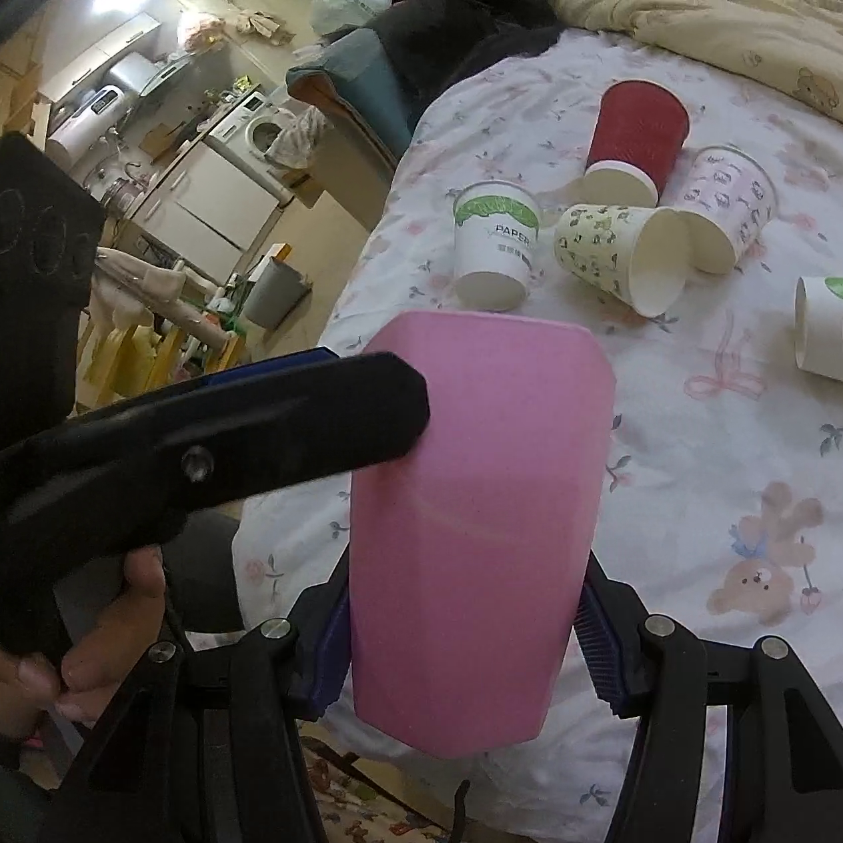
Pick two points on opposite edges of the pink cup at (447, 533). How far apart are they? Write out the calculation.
Actual span: about 5.3 cm
Endpoints: (351, 524), (589, 548)
Span in pixels = sqrt((589 - 351)^2 + (548 - 524)^2) = 239 px
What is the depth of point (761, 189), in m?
0.174
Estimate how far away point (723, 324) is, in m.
0.213
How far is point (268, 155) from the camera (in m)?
0.698
